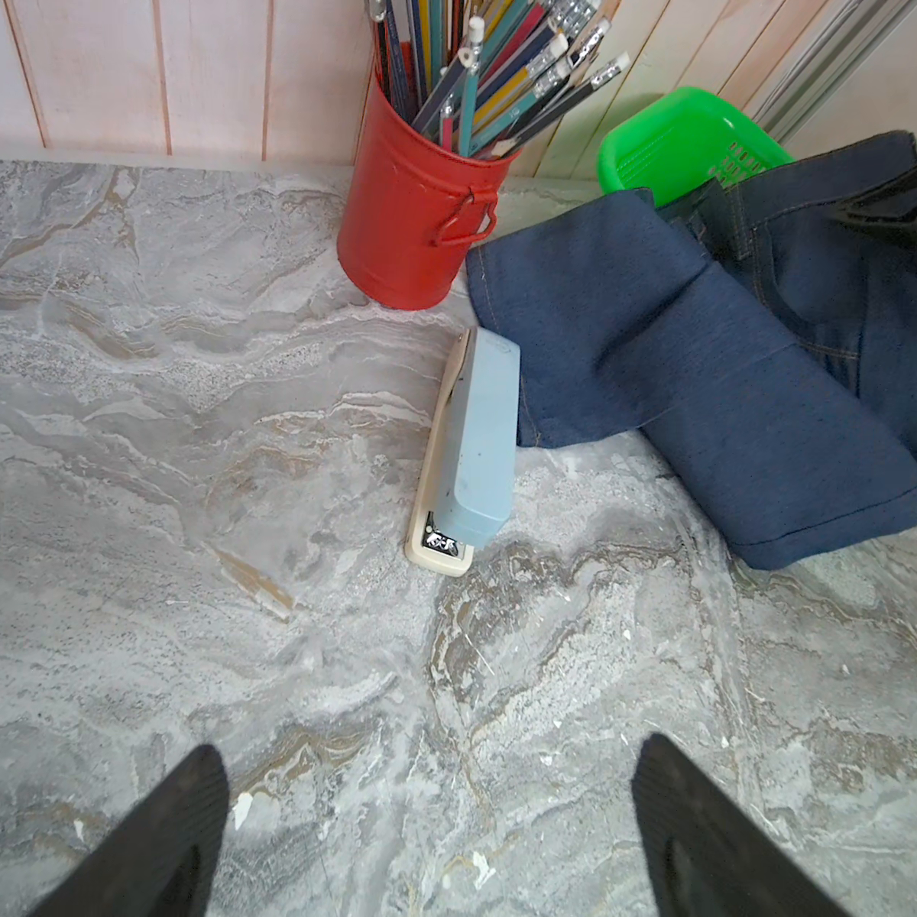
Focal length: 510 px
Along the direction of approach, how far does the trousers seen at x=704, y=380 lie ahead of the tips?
Only counting the approach direction, the trousers are forward of the fingertip plane by 24.9 cm.
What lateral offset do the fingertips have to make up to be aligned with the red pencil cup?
Measured sideways from the fingers, the position of the red pencil cup is 1.1 cm to the left.
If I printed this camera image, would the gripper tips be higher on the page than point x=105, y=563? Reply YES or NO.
NO.
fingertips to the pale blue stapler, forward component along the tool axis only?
Depth-wise, along the approach, the pale blue stapler lies in front of the fingers by 17.8 cm.
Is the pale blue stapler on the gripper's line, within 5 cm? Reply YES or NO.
YES.
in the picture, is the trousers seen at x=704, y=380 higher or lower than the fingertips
In the picture, the trousers seen at x=704, y=380 appears higher than the fingertips.
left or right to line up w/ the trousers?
To reach the trousers, the hand has to go right.
